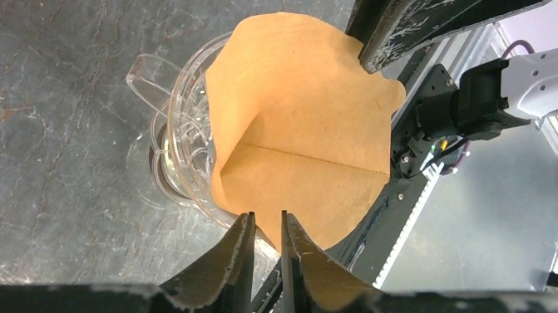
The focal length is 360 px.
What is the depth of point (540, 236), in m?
0.709
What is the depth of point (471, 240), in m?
0.598
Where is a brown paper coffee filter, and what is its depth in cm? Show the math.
Position in the image: (300, 108)
Edges: (239, 212), (355, 39)
Apparent size = sqrt((355 - 239)**2 + (212 - 39)**2) = 208 px
Physical size ~ 10.4 cm
Distance from the camera = focal length * physical size / apparent size = 360 * 10.4 / 208 = 18.0 cm
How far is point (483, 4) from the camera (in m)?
0.150
